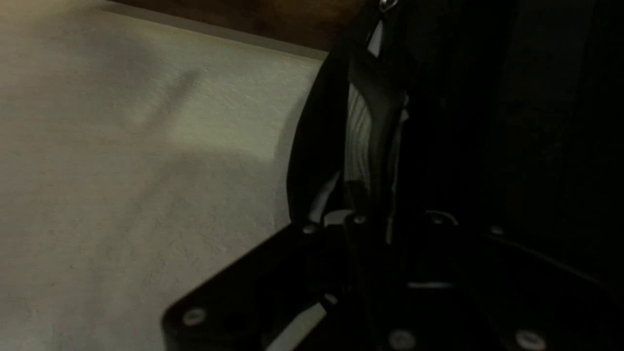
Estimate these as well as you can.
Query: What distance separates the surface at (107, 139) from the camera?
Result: approximately 34.7 centimetres
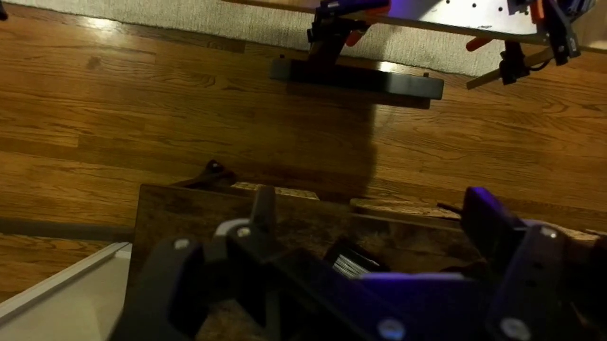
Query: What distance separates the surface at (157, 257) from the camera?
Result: approximately 10.3 centimetres
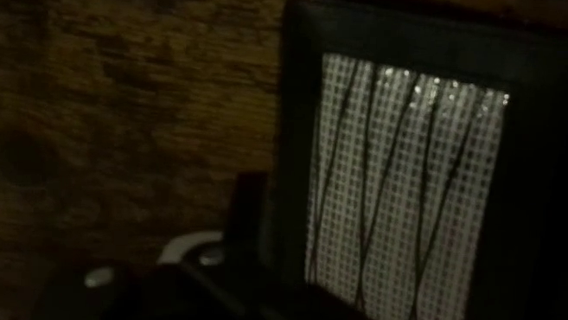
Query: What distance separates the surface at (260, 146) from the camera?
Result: approximately 22.5 centimetres
